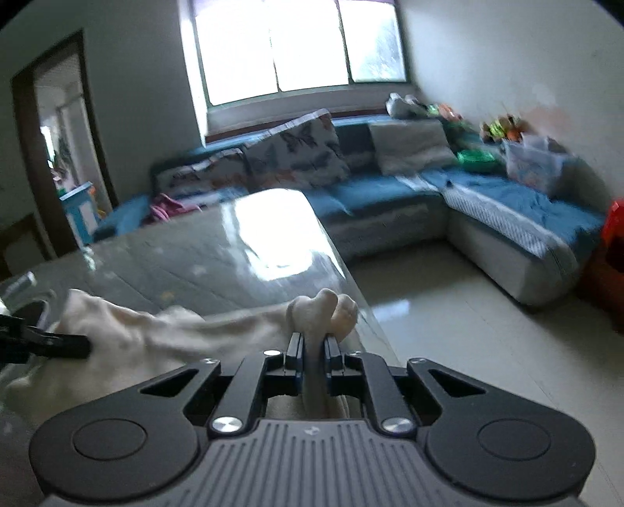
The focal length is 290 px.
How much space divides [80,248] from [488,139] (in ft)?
12.420

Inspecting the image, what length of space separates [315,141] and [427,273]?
3.472ft

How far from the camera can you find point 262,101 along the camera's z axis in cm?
222.7

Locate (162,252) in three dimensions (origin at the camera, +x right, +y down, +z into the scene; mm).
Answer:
(-252, -32, 440)

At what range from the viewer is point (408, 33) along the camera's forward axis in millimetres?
2019

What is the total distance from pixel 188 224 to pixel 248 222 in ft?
0.471

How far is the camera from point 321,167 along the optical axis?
1.755 metres

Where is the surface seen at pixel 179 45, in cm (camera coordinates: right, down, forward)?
(-90.6, -153.3, 135.2)

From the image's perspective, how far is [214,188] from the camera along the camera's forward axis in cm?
167.5

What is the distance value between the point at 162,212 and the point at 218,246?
4.036 feet

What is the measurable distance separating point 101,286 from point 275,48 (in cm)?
267.7

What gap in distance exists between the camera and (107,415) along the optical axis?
0.050m

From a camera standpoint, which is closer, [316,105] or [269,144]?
[269,144]

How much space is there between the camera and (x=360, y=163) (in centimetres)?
188.8

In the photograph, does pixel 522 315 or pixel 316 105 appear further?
pixel 316 105

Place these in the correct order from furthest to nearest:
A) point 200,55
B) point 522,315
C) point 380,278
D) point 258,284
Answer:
1. point 200,55
2. point 380,278
3. point 522,315
4. point 258,284

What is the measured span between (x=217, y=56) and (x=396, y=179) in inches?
78.93

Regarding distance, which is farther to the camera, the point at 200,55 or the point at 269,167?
the point at 200,55

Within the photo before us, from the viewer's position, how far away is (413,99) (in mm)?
1891

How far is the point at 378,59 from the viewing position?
2.253 m

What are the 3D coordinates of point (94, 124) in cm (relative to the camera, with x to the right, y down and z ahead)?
(-158.7, -106.5, 145.4)

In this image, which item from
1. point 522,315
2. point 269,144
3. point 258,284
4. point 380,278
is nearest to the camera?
point 258,284

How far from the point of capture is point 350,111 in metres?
2.147
